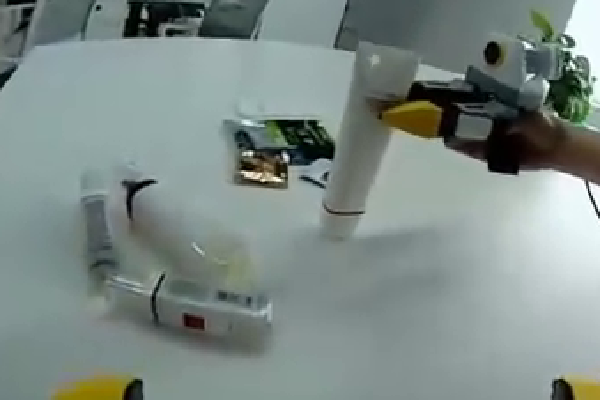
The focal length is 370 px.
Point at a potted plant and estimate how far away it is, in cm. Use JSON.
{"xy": [570, 92], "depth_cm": 91.9}
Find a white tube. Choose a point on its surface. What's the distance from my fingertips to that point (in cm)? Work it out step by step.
Where the fingertips would meet: pixel (344, 359), depth: about 12.4 cm
White tube: pixel (383, 73), depth: about 27.8 cm
Ahead = object depth - fingertip depth = 27.8 - 12.4 = 15.4 cm
Right of the fingertips: about 2.7 cm
Down from the fingertips: about -16.2 cm
Total distance = sqrt(ahead^2 + right^2 + down^2) = sqrt(15.4^2 + 2.7^2 + (-16.2)^2) = 22.5 cm
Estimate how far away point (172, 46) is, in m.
0.81
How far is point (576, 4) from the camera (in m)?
1.95
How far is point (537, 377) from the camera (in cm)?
28.0
